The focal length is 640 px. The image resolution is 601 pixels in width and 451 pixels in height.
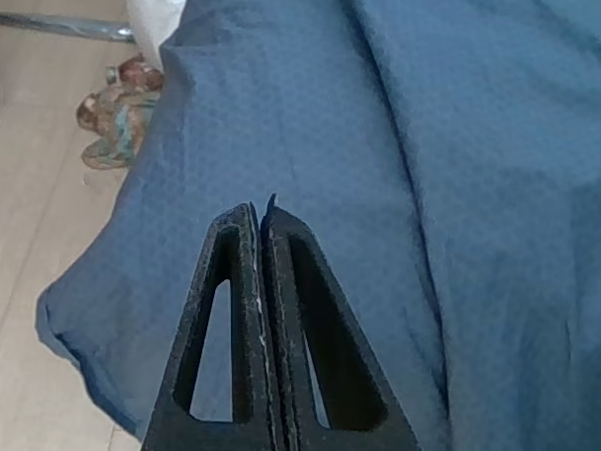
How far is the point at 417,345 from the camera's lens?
34.6 cm

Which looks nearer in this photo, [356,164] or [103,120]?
[356,164]

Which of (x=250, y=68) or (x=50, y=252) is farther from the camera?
(x=50, y=252)

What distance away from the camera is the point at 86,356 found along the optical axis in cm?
39.9

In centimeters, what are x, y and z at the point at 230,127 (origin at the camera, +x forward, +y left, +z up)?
(35.4, 3.9, 5.3)

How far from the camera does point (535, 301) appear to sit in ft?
1.11

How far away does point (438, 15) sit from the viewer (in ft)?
1.38

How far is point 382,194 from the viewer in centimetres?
34.3

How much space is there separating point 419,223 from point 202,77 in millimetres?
152

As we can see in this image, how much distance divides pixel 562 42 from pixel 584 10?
0.04 meters

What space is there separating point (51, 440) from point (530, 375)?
0.67 m

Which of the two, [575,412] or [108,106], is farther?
[108,106]

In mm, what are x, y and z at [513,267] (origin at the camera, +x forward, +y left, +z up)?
(334, -103, -21)

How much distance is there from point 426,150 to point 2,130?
103.5 cm

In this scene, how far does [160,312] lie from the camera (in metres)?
0.34

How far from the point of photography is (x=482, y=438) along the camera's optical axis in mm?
362

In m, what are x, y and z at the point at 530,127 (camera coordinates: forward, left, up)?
(0.363, -0.119, 0.051)

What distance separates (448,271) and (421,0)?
191mm

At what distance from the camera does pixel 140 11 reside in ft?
3.33

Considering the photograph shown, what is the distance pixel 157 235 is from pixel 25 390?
0.63 metres

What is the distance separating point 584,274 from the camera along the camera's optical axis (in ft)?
1.12
